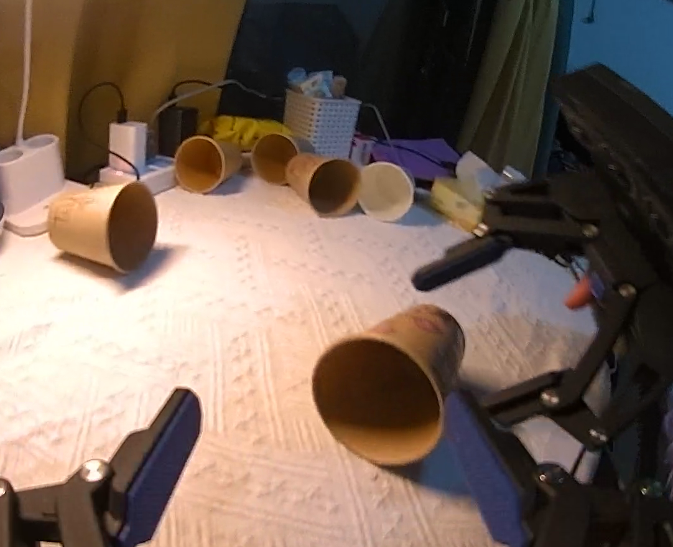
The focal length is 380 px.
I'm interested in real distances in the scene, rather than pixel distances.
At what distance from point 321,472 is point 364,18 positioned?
126.6 cm

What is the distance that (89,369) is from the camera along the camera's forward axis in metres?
0.19

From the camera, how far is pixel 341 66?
3.500ft

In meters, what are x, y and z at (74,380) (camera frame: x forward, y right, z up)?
(0.177, -0.152, -0.060)

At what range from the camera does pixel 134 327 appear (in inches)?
9.03

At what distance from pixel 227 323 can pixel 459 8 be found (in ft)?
4.10

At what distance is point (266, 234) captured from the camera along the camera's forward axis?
382 millimetres

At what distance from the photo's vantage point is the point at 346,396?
0.21 meters

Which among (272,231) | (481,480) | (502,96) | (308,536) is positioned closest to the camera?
(481,480)

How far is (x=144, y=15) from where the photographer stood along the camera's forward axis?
34.4cm

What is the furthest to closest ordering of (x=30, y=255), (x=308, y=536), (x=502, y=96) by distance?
1. (x=502, y=96)
2. (x=30, y=255)
3. (x=308, y=536)

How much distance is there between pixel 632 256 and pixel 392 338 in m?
0.12

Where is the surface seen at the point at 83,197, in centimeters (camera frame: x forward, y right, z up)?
(25.0, -19.9, 6.4)

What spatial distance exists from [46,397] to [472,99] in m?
1.28

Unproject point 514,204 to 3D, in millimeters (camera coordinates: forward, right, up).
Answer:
(198, 101, 40)

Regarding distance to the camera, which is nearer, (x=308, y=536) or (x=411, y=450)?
(x=308, y=536)

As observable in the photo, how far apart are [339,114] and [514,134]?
0.82 m

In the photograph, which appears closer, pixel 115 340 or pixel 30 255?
pixel 115 340

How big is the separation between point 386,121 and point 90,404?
1281mm

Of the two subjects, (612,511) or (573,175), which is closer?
(612,511)

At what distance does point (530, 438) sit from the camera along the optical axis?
219 millimetres

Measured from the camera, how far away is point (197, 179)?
17.69 inches

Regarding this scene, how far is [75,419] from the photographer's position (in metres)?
0.16
